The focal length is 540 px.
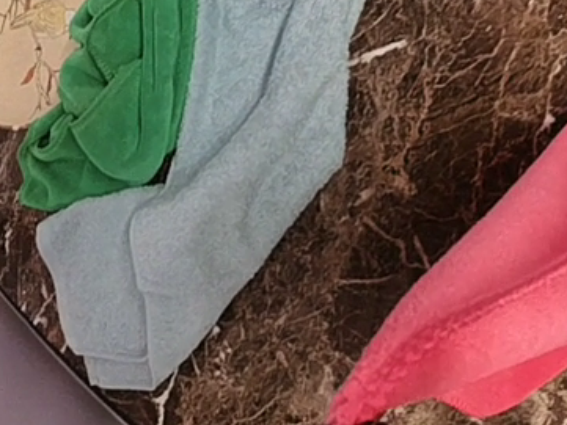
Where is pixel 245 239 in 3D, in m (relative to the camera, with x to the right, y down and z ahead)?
(-0.024, 0.017, 0.345)

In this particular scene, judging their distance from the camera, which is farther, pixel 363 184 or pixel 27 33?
pixel 27 33

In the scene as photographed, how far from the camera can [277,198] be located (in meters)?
0.339

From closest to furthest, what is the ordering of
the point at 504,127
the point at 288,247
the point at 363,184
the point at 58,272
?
the point at 504,127 < the point at 363,184 < the point at 288,247 < the point at 58,272

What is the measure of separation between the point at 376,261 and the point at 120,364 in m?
0.232

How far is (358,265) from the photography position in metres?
0.339

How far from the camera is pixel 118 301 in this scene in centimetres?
41.4

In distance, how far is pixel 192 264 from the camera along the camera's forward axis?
1.127ft

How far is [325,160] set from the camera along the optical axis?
33.2 cm

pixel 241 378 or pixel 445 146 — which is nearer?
pixel 445 146

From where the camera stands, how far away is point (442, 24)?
308mm

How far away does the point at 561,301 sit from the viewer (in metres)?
0.242

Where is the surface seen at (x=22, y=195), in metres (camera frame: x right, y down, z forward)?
(-0.234, -0.011, 0.447)

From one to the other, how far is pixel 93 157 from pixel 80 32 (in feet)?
0.304

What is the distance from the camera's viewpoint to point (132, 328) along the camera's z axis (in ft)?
1.348

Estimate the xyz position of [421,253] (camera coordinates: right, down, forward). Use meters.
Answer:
(0.084, 0.026, 0.322)

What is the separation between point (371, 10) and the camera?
32.7 centimetres

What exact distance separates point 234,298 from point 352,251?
95 mm

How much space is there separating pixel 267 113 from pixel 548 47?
0.176 metres

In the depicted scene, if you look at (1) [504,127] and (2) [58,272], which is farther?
(2) [58,272]

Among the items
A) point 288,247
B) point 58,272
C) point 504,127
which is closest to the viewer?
point 504,127

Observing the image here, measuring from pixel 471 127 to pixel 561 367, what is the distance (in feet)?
0.502

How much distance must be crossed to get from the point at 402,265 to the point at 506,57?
5.63 inches
